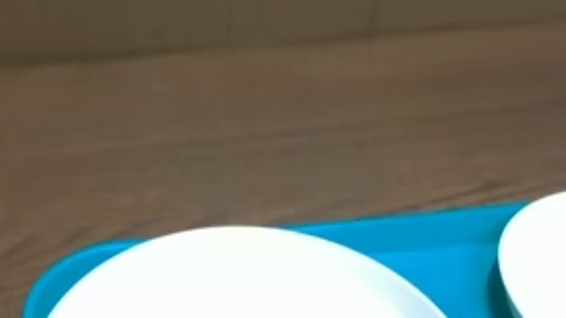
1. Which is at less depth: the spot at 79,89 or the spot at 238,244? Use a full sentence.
When the spot at 79,89 and the spot at 238,244 are compared by distance to the camera, the closer is the spot at 238,244.
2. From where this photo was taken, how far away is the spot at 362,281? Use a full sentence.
Looking through the camera, the spot at 362,281 is about 33.8 cm away.
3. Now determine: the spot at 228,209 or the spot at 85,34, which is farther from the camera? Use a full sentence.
Depth comparison of the spot at 228,209 and the spot at 85,34: the farther is the spot at 85,34.
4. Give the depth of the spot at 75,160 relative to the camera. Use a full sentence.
Looking through the camera, the spot at 75,160 is about 45.1 cm away.
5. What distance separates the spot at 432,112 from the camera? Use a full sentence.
As far as I can tell, the spot at 432,112 is 54.1 cm from the camera.
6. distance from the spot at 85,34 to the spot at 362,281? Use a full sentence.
In the real scene, the spot at 85,34 and the spot at 362,281 are separated by 36.7 cm, point to point.
